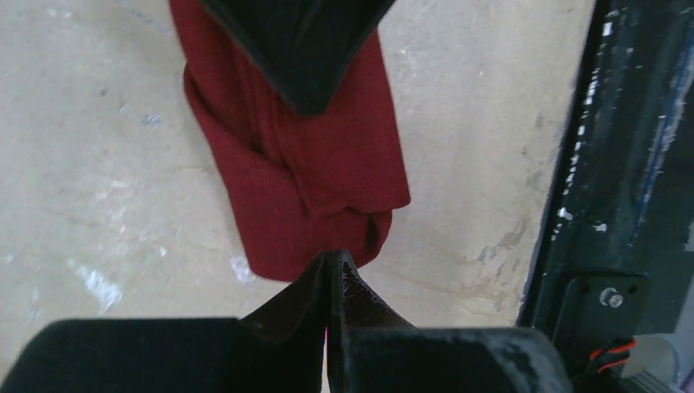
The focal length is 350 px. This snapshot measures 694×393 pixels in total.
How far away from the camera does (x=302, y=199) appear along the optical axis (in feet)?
0.516

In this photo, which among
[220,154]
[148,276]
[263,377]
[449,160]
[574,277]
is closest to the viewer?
[263,377]

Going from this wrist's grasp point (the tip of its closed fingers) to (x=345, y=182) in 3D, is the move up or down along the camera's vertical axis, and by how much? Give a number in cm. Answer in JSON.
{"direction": "up", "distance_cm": 3.3}

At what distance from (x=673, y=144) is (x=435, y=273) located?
0.579ft

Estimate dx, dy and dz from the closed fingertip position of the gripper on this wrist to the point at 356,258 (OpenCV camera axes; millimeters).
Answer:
(10, 3, 20)

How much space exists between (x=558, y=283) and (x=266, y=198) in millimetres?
203

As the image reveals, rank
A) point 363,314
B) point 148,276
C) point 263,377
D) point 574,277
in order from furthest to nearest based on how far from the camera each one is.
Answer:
point 574,277 → point 148,276 → point 363,314 → point 263,377

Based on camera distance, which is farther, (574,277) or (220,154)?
(574,277)

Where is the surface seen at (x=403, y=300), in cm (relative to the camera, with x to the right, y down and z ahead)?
(3.1, 6.1, 21.4)

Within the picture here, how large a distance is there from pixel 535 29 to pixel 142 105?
0.675 feet

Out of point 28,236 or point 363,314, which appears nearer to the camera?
point 363,314

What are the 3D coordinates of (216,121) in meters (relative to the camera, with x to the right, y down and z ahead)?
(-0.059, -0.034, 0.153)

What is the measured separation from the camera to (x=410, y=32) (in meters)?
0.177

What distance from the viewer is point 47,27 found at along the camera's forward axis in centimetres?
14.3

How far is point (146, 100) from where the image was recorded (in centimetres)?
15.7

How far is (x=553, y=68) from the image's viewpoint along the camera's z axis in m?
0.201

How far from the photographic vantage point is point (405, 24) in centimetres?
17.5

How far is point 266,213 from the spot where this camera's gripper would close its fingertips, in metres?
0.038

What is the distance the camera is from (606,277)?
23.5 centimetres

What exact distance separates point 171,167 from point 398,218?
0.120 meters

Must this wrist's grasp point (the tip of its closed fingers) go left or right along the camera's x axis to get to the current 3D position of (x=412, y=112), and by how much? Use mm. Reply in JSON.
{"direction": "right", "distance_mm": 40}

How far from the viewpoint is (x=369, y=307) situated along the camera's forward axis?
8.8 centimetres

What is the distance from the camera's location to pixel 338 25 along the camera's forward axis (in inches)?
4.36

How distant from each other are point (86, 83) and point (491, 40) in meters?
0.197

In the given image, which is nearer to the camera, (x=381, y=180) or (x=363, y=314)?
(x=363, y=314)

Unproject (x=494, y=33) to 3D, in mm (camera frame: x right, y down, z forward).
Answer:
(77, -89, 188)

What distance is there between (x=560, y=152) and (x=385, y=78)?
0.126 meters
